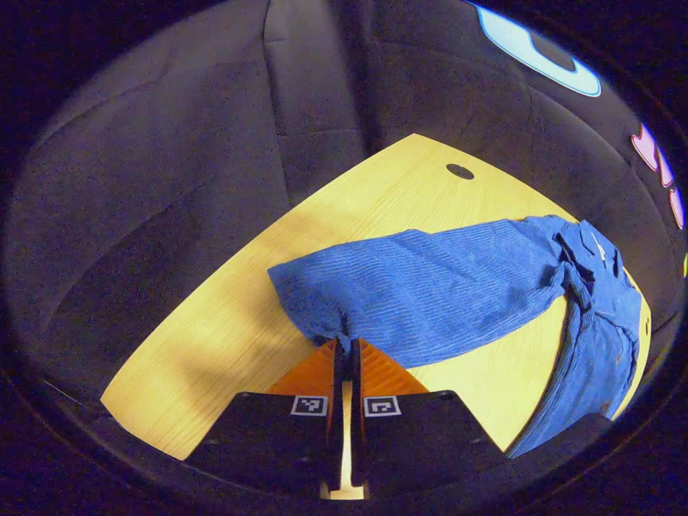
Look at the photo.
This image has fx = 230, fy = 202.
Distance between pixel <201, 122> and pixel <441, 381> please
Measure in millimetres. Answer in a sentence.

A straight line from pixel <201, 122> to pixel <441, 381> would be 617 mm long.

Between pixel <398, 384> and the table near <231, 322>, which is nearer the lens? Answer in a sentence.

Of the table near <231, 322> and pixel <398, 384>, the lower depth value goes to pixel <398, 384>.

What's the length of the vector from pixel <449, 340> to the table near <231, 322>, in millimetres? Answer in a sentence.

Between pixel <449, 340> and the table near <231, 322>, the distance is 177 mm.

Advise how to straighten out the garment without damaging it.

Pull gently by the fabric edges.

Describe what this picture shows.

A gripper with orange fingers reaches over a light wooden table where a pair of blue corduroy trousers lies, with dark fabric in the background.

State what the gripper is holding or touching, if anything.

The gripper is pinching the end of a leg of the blue corduroy garment.

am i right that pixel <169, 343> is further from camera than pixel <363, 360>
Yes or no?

Yes.

